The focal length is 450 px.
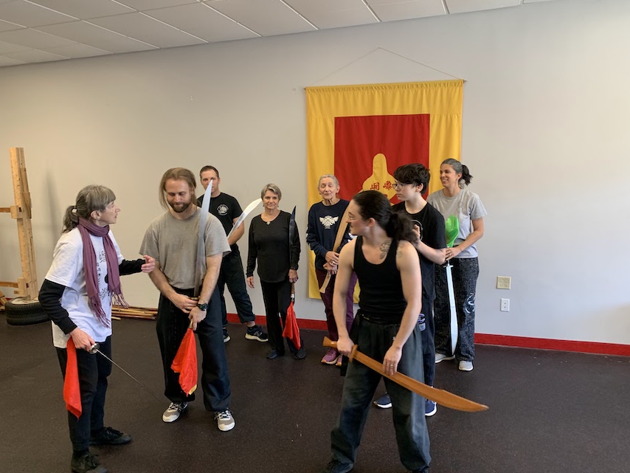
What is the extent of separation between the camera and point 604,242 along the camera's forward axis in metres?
3.65

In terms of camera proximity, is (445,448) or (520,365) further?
(520,365)

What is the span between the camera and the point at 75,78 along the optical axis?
5.15m

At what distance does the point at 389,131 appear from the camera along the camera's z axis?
4.05 m

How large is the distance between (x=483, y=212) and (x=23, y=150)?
16.8 feet

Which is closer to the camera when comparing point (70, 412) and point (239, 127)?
point (70, 412)

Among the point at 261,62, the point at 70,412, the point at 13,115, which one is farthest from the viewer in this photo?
the point at 13,115

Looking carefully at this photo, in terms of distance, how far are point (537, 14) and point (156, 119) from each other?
3.78 meters

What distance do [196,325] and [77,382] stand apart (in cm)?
64

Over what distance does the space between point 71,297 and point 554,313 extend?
3.63m

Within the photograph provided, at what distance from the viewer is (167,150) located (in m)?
4.88

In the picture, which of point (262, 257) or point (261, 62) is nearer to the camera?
point (262, 257)

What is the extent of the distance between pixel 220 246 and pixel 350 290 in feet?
4.15

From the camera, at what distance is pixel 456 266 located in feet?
11.4

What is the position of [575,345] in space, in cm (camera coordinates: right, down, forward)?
(220, 92, 378)

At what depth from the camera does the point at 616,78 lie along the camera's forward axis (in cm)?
351

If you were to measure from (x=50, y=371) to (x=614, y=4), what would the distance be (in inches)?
207

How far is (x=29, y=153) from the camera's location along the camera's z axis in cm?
548

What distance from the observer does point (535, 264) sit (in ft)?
12.5

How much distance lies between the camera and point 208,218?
8.24 ft

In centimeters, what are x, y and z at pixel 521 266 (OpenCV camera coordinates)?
(177, 26, 384)

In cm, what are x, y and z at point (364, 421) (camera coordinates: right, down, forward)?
(23, 88, 211)

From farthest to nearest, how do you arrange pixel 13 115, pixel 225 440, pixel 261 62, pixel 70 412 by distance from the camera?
pixel 13 115 → pixel 261 62 → pixel 225 440 → pixel 70 412
